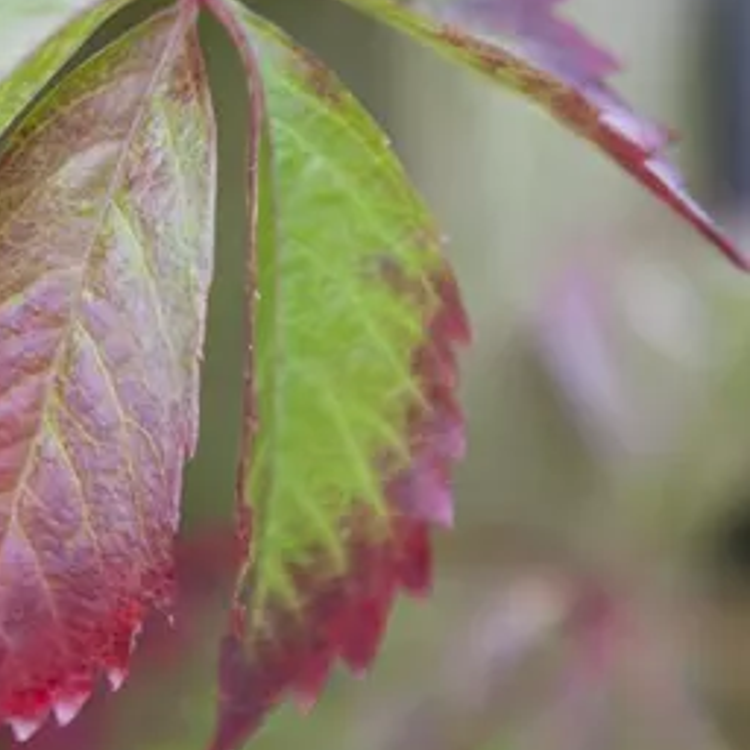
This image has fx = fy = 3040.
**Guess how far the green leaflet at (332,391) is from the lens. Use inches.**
The depth is 11 in.

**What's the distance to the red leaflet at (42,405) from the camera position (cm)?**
Approximately 28 cm.

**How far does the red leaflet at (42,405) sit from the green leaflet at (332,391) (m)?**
Just about 0.03 m.

